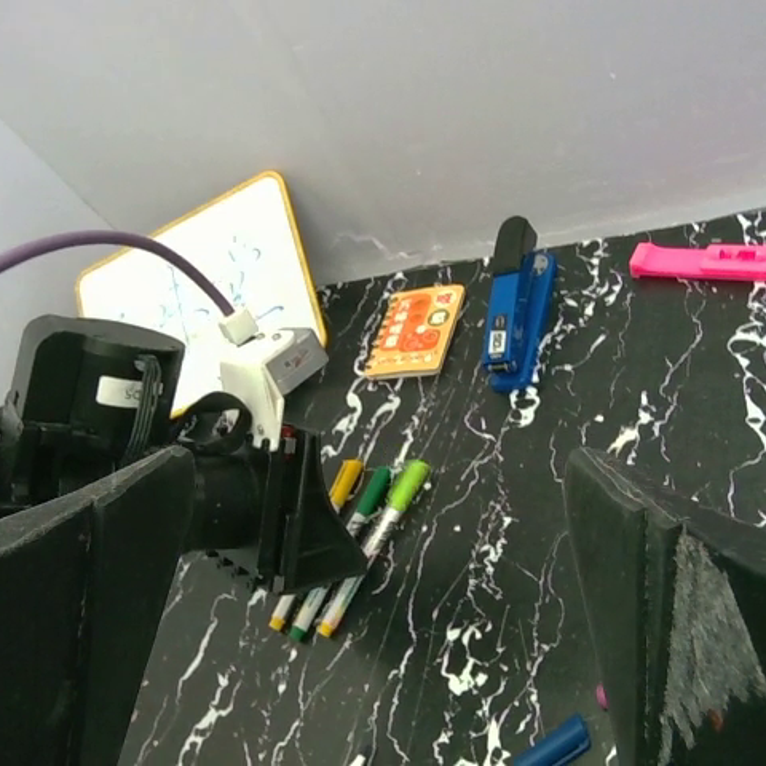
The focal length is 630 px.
In the photo, the pen at (409, 482) appears, relative to the blue cap at (565, 742), more to the left.
toward the pen at (409, 482), the camera-relative depth direction for the blue cap at (565, 742): farther
Toward the pen at (409, 482), the blue cap at (565, 742) must move in the image in this vertical direction: up.
